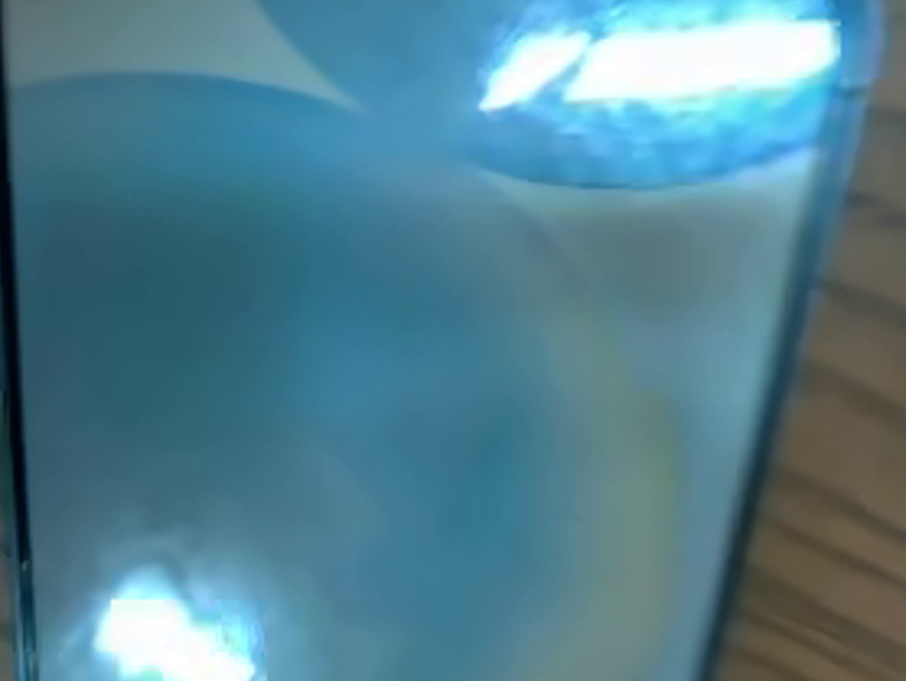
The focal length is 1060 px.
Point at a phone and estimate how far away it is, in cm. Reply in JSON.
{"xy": [409, 386], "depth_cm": 10.9}
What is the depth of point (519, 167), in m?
0.102
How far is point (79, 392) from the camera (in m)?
0.106
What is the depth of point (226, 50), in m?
0.095
